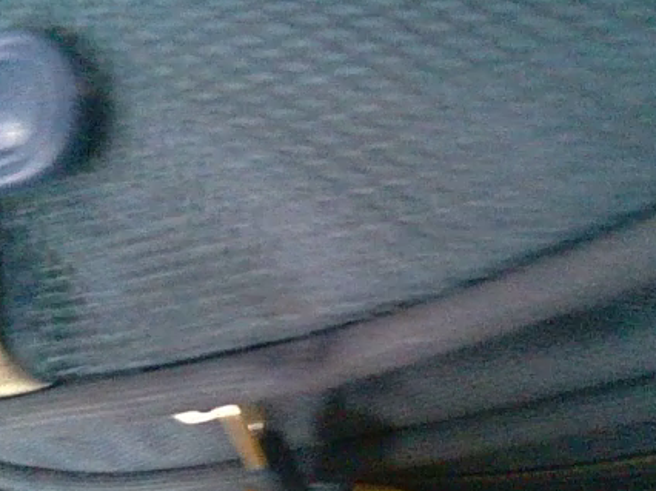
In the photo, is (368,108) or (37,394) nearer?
(368,108)

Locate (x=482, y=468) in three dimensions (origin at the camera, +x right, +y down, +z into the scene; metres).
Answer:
(0.022, 0.032, 0.086)

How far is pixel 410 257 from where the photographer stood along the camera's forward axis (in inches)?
2.68

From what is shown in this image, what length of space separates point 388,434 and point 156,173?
1.86 inches

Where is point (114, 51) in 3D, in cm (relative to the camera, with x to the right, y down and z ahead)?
(-2.4, -2.2, 6.9)

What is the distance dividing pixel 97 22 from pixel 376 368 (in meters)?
0.051

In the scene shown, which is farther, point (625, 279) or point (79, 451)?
point (79, 451)

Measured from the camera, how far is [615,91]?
6.2 cm

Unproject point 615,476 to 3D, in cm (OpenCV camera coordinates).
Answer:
(4.1, 3.3, 8.4)

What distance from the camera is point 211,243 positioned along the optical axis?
7.0 cm

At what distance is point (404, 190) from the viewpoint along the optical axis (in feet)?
0.215

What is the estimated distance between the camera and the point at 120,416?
79 millimetres

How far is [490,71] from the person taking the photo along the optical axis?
0.062 meters

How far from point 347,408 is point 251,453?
0.015m

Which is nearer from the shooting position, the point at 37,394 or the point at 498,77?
the point at 498,77

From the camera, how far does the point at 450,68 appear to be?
63 mm

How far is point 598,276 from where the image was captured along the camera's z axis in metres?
0.065

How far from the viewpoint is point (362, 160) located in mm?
65

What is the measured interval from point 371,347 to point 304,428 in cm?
2.0
